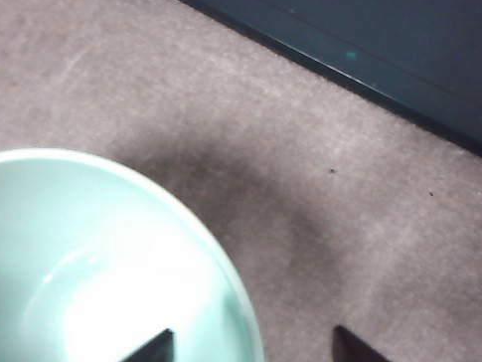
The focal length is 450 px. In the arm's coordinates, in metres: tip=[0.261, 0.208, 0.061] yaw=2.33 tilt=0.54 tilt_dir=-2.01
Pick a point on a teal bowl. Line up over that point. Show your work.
Teal bowl: at (66, 260)
Where the gripper would land: (254, 342)
Offset right in the picture ≈ -0.074 m
Offset up in the picture ≈ 0.024 m
Picture right, in the arm's axes = (cos(yaw), sin(yaw)) = (cos(2.33), sin(2.33)) = (-0.688, 0.725)
Picture up, in the arm's axes = (-sin(yaw), cos(yaw)) = (-0.725, -0.688)
Move = offset right * picture right + offset up * picture up = -0.074 * (-0.688, 0.725) + 0.024 * (-0.725, -0.688) = (0.034, -0.070) m
Goal = tip + move = (0.261, 0.208) + (0.034, -0.070) = (0.295, 0.138) m
Length of the move = sqrt(0.034^2 + (-0.070)^2) = 0.078 m
Lined up to begin with (within 0.02 m)? 0.078 >= 0.02, so no
